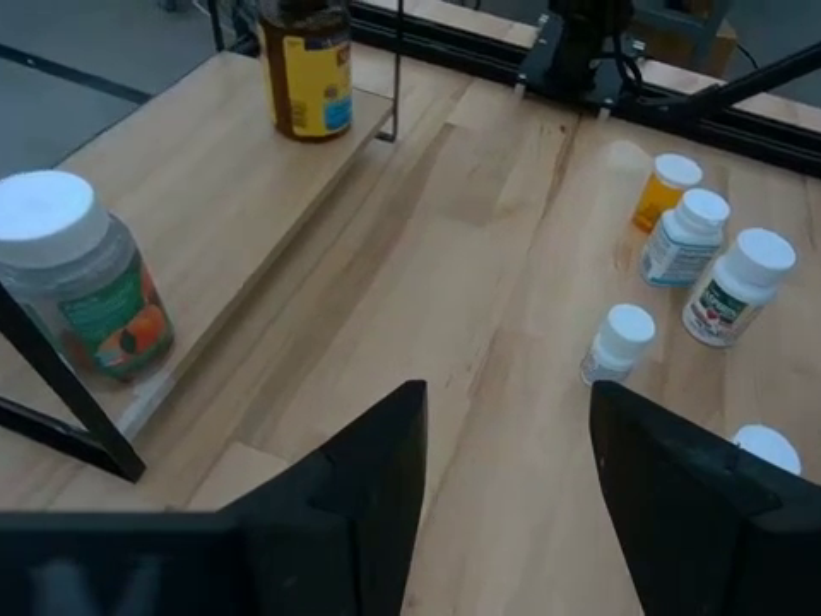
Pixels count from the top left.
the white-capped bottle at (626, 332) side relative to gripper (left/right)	Right.
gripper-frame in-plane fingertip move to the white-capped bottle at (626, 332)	Right 0.100 meters, down 0.087 meters.
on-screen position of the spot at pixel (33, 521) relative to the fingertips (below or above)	Below.
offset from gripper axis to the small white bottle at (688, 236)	Right 0.177 meters, down 0.043 meters.
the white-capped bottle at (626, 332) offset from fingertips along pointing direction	0.257 meters.
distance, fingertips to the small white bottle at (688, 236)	0.408 meters.
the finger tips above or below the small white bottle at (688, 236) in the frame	Below.
